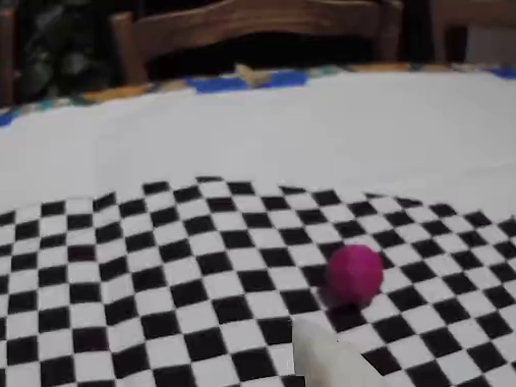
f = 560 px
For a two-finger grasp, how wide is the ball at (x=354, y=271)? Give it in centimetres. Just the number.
3.1
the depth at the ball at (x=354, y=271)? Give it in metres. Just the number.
0.297
